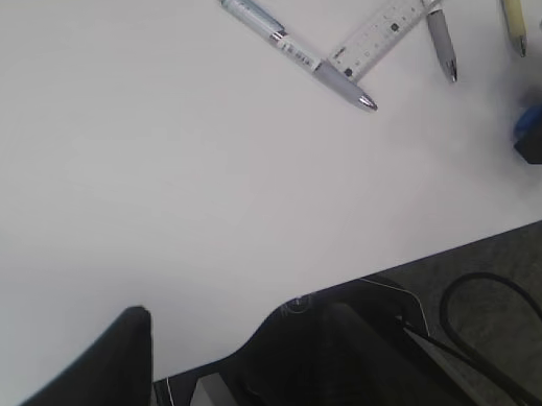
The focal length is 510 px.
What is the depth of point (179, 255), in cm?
35.8
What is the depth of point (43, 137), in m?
0.346
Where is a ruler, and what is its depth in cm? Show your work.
Position in the image: (354, 57)
Edge pixels: (384, 5), (409, 29)
Apparent span = √((409 − 384)² + (29 − 5)²) = 35 px
True span ≈ 2.6 cm
Distance = focal length × true span ÷ apparent span = 510 × 2.6 ÷ 35 = 37.9 cm
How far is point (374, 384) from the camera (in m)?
0.084
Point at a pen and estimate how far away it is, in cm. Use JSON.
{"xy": [238, 4], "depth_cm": 36.9}
